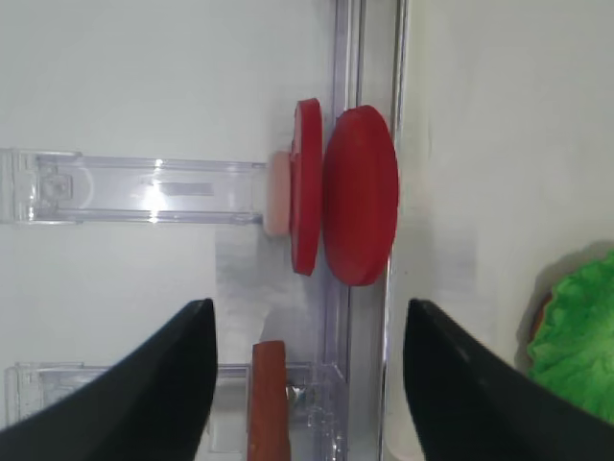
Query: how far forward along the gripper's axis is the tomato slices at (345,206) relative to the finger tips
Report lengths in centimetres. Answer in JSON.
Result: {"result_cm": 8.6}
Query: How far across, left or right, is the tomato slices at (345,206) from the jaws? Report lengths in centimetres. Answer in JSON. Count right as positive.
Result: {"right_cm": 1.6}
